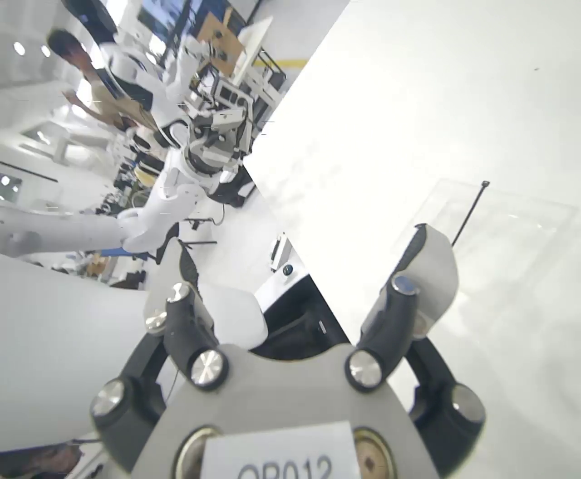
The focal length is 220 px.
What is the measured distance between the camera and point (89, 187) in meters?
3.481

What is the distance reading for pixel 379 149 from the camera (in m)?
0.334

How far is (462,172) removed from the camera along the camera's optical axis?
24.1cm

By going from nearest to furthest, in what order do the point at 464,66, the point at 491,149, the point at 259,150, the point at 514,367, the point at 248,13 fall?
the point at 514,367 → the point at 491,149 → the point at 464,66 → the point at 259,150 → the point at 248,13

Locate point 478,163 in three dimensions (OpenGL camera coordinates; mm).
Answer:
(209, 75, -233)

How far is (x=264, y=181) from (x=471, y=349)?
19.89 inches

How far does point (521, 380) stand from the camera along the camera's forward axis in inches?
6.41

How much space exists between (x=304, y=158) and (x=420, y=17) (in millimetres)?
307

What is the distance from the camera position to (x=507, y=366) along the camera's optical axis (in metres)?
0.171

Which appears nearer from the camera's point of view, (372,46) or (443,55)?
(443,55)

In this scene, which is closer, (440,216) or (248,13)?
(440,216)

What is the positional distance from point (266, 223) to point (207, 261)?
3.432 ft

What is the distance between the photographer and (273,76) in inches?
77.77

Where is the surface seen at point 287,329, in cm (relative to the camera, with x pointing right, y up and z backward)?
(-2.4, -39.4, -81.2)

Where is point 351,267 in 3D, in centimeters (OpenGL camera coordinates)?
(8.3, -5.4, -29.8)

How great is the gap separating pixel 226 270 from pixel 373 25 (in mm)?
1853

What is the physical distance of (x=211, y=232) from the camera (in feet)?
7.699

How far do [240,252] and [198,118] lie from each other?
1597mm

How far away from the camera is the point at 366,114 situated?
0.378 meters

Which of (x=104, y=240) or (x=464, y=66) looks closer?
(x=464, y=66)

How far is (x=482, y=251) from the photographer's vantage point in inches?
8.10

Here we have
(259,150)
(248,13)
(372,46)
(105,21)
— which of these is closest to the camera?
(372,46)

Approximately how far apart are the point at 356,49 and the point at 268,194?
381 mm
